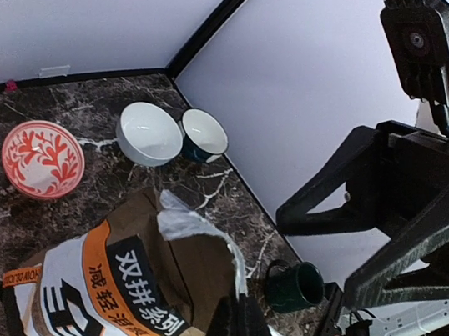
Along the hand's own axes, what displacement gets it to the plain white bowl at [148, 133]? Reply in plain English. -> In the gripper's frame, the offset from the fingertips to the plain white bowl at [148, 133] is 15.2 cm to the left, 7.9 cm down and 40.6 cm forward.
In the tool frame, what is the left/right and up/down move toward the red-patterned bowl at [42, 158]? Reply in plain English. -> Move 27.0 cm to the left and 5.8 cm down.
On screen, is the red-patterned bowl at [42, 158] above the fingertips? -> Yes.
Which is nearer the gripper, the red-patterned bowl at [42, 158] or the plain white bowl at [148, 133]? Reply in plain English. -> That would be the red-patterned bowl.
